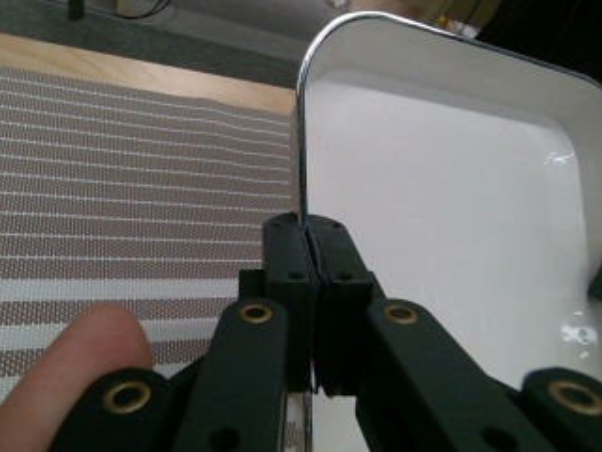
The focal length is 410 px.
distance from camera to pixel (550,326)? 155 millimetres
Depth to pixel (503,81), please. 177 millimetres
Can you measure pixel (17,375) to pixel (503,81)? 240 millimetres
Distance, pixel (0,347) to pixel (505,298)? 206 millimetres
